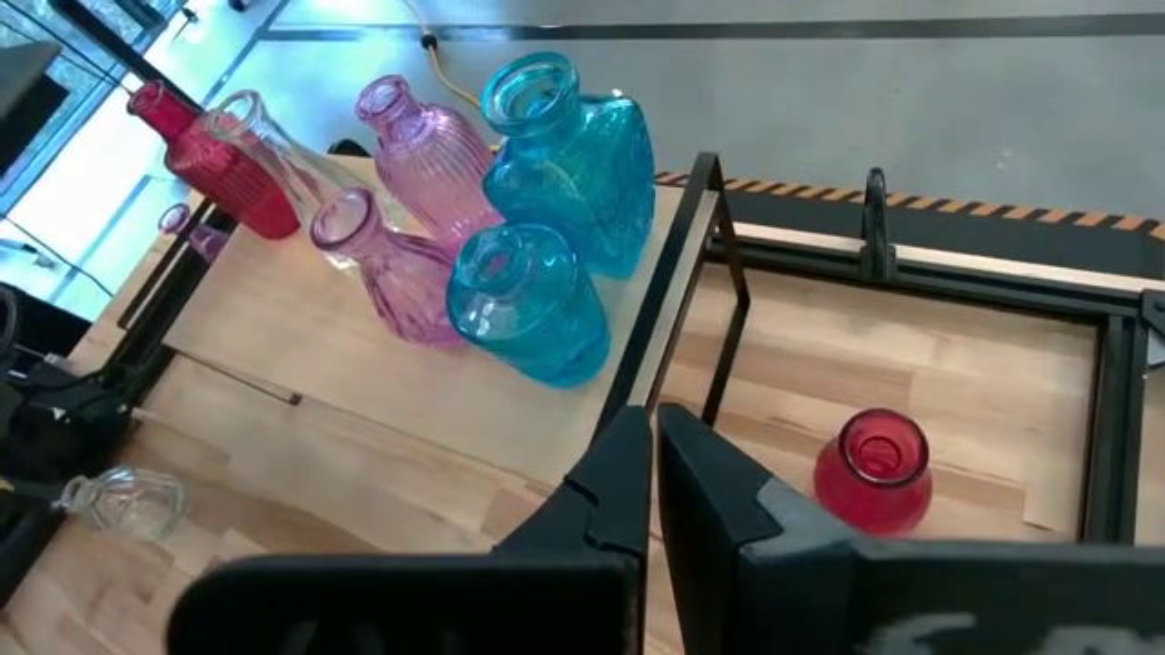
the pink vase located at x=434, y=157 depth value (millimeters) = 315
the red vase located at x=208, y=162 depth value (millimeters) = 410
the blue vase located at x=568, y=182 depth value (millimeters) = 272
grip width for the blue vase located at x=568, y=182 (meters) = 0.069
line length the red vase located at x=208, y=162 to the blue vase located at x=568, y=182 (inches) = 11.7
